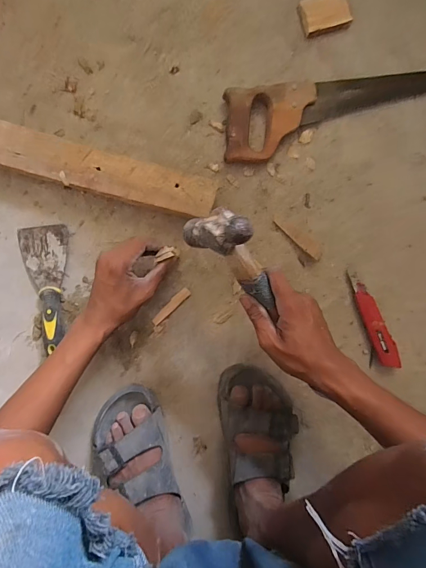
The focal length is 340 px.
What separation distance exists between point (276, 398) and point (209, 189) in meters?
0.327

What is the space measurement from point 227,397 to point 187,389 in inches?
2.64

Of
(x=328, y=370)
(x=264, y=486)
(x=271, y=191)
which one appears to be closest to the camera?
(x=328, y=370)

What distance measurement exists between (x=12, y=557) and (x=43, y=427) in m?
0.274

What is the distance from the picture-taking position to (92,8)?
1.608 feet

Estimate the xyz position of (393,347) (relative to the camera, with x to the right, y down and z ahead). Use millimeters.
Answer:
(288, 101, 553)

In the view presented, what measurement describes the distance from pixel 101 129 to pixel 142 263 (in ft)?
0.683

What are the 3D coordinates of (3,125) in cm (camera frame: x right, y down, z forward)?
(-28.3, -21.4, 44.5)

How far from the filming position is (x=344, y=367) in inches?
14.69

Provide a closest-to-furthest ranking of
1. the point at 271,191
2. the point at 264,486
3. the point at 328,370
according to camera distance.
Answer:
the point at 328,370 → the point at 264,486 → the point at 271,191

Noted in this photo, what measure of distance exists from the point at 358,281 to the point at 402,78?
333 mm

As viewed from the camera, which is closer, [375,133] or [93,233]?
[93,233]

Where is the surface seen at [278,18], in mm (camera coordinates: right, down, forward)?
(101, -412, 530)

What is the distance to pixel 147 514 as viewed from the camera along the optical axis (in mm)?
435

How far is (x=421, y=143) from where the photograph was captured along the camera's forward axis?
1.836 ft

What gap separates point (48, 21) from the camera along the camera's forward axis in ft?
1.581

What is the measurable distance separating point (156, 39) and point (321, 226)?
0.381 m

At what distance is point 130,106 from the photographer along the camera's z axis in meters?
0.504

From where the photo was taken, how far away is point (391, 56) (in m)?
0.549

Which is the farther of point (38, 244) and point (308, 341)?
point (38, 244)

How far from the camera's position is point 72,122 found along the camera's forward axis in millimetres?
494

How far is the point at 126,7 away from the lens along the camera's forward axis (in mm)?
499

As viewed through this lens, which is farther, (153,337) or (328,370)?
(153,337)
